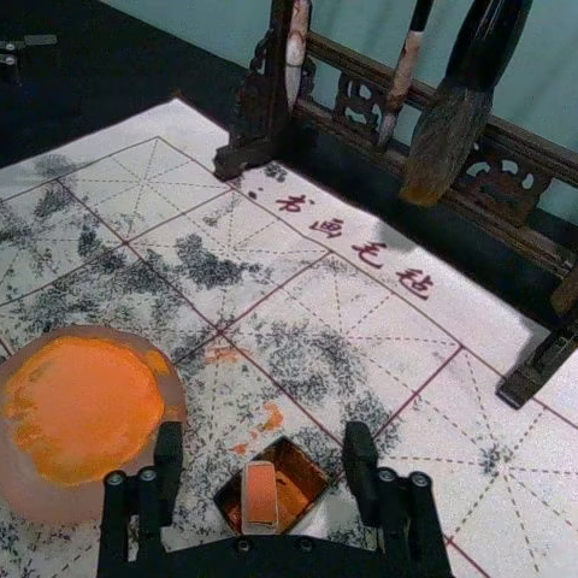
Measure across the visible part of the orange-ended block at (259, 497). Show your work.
Actual span ≈ 1.0 cm
Edges: (242, 497), (276, 497)
Apparent span = 276 - 242 = 34 px
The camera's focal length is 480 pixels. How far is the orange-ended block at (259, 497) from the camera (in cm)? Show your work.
Distance from the camera = focal length * actual span / apparent span = 480 * 1.0 / 34 = 14.1 cm
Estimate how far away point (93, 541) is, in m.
0.201
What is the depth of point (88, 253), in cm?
31.7
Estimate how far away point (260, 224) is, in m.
0.341
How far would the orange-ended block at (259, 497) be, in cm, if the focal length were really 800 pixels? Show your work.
Distance from the camera = focal length * actual span / apparent span = 800 * 1.0 / 34 = 23.5 cm
